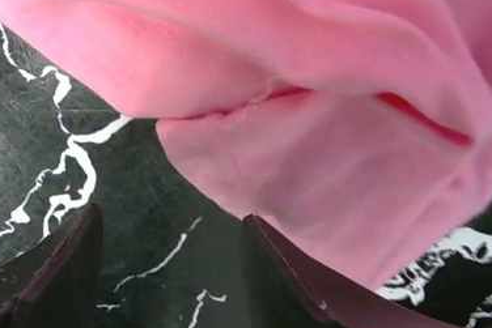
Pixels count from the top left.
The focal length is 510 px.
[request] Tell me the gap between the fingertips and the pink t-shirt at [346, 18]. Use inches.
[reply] 2.9
